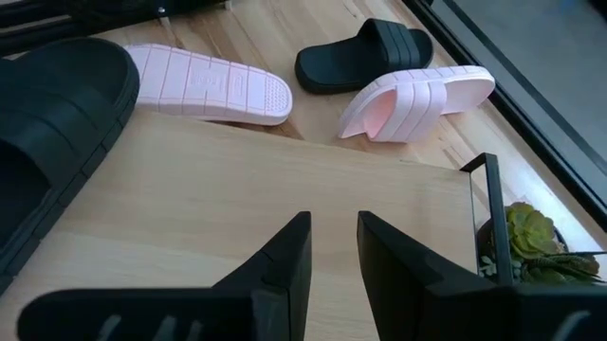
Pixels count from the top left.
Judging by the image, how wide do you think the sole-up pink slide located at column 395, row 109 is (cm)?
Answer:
The sole-up pink slide located at column 395, row 109 is roughly 9.7cm across.
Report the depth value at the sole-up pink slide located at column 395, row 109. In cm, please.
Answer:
The sole-up pink slide located at column 395, row 109 has a depth from the camera of 38.1cm.
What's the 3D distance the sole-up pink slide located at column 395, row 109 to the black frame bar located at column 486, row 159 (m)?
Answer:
Going straight from the sole-up pink slide located at column 395, row 109 to the black frame bar located at column 486, row 159 covers 0.156m.
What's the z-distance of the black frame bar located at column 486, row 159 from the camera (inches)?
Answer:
Along the camera's viewing axis, the black frame bar located at column 486, row 159 is 9.6in out.
